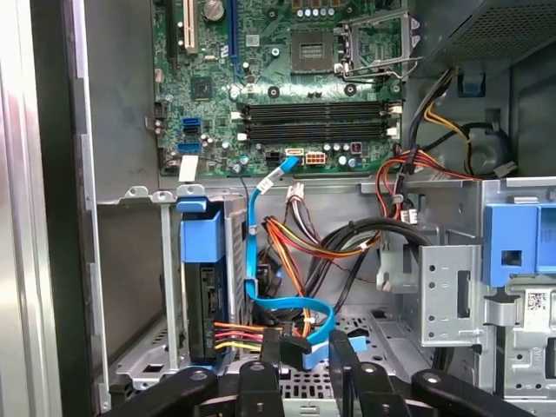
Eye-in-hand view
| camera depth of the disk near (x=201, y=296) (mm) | 218 |
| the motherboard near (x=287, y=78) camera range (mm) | 338 |
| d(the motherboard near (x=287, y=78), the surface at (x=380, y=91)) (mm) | 92 |
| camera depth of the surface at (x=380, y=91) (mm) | 333 |
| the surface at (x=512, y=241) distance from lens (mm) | 186 |
